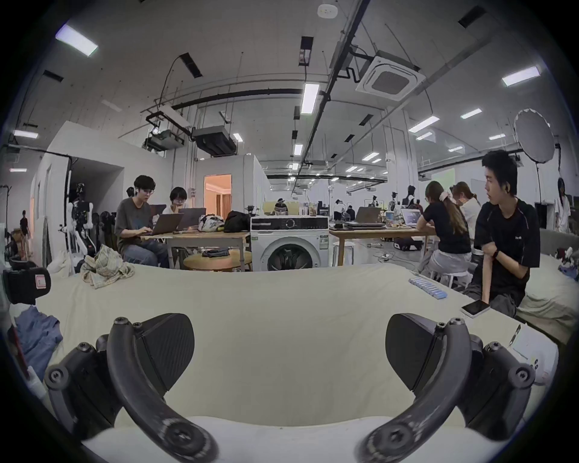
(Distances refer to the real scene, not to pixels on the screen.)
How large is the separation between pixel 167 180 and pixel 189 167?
0.908 metres

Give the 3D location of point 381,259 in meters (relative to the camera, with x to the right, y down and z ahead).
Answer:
(1.663, 0.496, 2.809)

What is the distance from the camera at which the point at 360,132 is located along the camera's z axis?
6916mm

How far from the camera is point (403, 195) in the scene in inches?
199.29

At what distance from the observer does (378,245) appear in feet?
12.741

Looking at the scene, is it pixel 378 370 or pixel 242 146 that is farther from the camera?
pixel 242 146

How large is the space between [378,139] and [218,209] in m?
7.198

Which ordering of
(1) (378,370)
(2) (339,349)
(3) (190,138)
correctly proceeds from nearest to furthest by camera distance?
(1) (378,370) < (2) (339,349) < (3) (190,138)

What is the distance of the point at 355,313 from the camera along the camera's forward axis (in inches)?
17.99

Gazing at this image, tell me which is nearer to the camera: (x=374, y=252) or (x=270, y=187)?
(x=374, y=252)

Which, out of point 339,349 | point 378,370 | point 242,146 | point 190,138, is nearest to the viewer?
point 378,370

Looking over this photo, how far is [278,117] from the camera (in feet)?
19.637

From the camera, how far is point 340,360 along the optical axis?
0.921ft

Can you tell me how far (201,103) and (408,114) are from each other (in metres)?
7.737

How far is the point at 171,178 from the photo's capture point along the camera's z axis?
485.4cm

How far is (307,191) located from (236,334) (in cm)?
776.2

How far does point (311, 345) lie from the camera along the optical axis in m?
0.334

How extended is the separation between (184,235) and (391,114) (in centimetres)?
624.3

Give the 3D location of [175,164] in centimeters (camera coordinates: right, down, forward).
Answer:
(-397.5, -235.2, 480.7)

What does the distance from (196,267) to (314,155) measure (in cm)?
802.9

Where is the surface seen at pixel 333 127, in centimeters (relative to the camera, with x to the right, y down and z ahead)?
(198.5, -475.4, 672.5)

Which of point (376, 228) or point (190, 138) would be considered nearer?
point (376, 228)

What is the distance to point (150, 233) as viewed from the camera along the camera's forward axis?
3.750 feet
